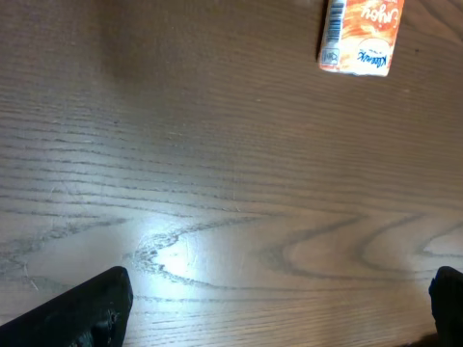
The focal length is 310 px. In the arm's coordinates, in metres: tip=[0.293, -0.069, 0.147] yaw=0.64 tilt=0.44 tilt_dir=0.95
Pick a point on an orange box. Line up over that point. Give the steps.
Orange box: pixel (363, 20)
Where the gripper would land: (189, 155)
Gap right in the image ~ 0.121 m
Gap up in the image ~ 0.096 m
Image right, in the arm's axes = (cos(yaw), sin(yaw)) = (cos(0.64), sin(0.64)) = (0.802, 0.597)
Image up, in the arm's axes = (-sin(yaw), cos(yaw)) = (-0.597, 0.802)
Move = gap right * image right + gap up * image up = 0.121 * (0.802, 0.597) + 0.096 * (-0.597, 0.802) = (0.040, 0.149) m
New position = tip + move = (0.293, -0.069) + (0.040, 0.149) = (0.333, 0.080) m
Length of the move = sqrt(0.040**2 + 0.149**2) = 0.154 m
Lined up to begin with (within 0.02 m)? 0.154 >= 0.02, so no
